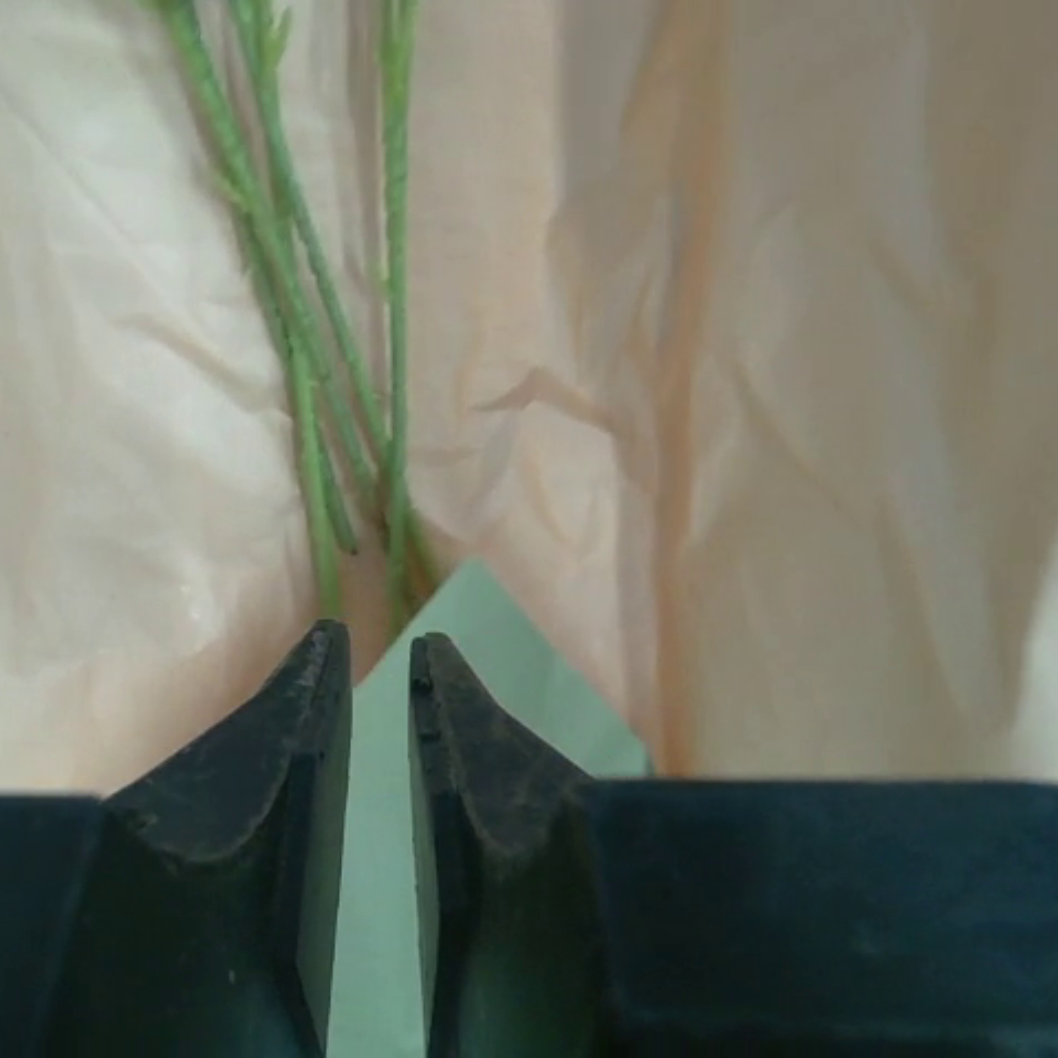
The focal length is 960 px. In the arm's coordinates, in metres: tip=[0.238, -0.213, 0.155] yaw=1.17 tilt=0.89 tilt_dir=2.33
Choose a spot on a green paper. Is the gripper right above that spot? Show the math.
Green paper: at (574, 715)
Going straight down, the gripper lands at: (167, 562)
Gap right in the image ≈ 0.123 m
Gap up in the image ≈ -0.052 m
Image right, in the arm's axes = (cos(yaw), sin(yaw)) = (cos(1.17), sin(1.17)) = (0.390, 0.921)
Image up, in the arm's axes = (-sin(yaw), cos(yaw)) = (-0.921, 0.390)
Move = gap right × image right + gap up × image up = 0.123 × (0.390, 0.921) + (-0.052) × (-0.921, 0.390) = (0.096, 0.093) m
Goal = tip + move = (0.238, -0.213) + (0.096, 0.093) = (0.334, -0.120) m
Length of the move = √(0.096² + 0.093²) = 0.134 m
Lined up (within 0.02 m)? 0.134 ≥ 0.02, so no
